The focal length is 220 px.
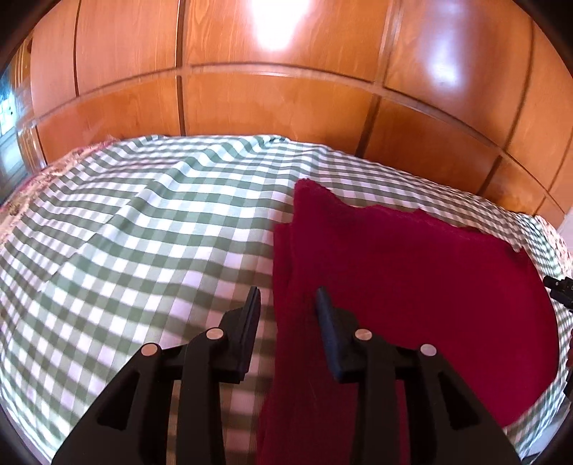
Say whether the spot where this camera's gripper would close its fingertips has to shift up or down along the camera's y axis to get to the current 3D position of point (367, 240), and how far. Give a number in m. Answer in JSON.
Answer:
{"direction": "up", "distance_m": 0.035}

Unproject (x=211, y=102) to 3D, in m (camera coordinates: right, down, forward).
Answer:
(-0.151, -0.281, 0.367)

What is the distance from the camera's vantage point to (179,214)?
0.709 ft

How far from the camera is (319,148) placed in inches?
14.61

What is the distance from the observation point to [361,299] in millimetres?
148

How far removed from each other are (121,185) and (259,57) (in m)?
0.319

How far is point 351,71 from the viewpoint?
30.1cm

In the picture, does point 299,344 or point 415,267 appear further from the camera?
point 415,267

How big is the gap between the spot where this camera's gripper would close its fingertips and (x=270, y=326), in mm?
40

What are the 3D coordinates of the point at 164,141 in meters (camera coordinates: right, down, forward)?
(-0.240, -0.196, 0.358)

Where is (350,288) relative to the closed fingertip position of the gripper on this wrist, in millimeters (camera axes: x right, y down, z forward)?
(46, 0, 22)

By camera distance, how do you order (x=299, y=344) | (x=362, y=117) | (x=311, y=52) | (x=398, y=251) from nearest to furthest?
1. (x=299, y=344)
2. (x=398, y=251)
3. (x=311, y=52)
4. (x=362, y=117)

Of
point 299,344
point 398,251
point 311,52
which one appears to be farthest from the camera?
point 311,52

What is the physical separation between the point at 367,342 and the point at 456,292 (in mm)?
151

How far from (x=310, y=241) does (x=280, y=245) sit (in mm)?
30

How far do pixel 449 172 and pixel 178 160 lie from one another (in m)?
0.575

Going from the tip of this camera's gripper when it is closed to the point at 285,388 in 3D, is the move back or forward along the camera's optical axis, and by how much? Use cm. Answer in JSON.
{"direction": "back", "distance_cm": 3.2}

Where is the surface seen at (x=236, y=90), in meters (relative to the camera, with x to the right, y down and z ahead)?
(-0.095, -0.291, 0.348)

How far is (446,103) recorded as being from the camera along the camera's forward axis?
11.65 inches

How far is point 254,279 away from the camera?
181 millimetres

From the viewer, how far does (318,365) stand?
0.109m

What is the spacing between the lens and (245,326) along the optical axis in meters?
0.085

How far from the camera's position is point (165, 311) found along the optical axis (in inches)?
5.64

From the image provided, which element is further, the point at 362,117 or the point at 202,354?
the point at 362,117

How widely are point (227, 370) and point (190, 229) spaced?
0.169 meters

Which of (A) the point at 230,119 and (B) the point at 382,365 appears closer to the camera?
(B) the point at 382,365

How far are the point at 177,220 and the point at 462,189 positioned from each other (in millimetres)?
629
